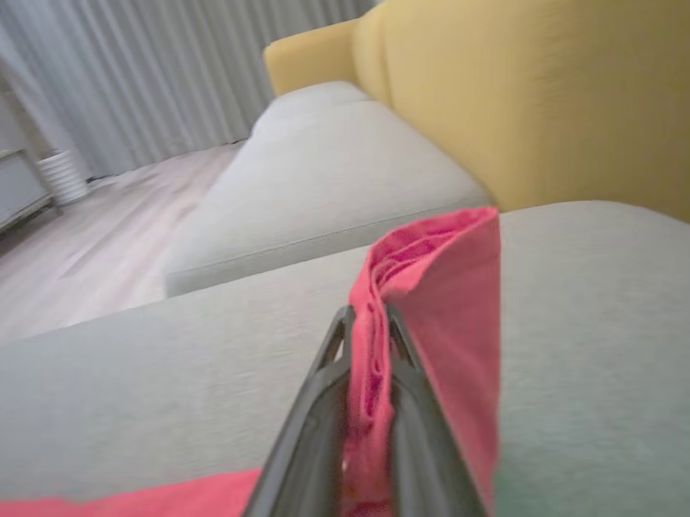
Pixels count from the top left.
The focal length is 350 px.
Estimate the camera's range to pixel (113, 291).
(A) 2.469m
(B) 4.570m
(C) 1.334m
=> (C)
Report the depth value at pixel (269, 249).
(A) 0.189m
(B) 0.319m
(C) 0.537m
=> (C)
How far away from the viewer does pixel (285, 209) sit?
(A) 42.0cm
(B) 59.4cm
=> (B)
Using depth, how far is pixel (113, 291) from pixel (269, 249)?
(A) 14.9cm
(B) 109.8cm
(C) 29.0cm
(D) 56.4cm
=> (B)
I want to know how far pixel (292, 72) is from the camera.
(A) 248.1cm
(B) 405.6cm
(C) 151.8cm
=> (A)
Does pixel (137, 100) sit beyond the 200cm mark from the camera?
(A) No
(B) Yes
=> (B)
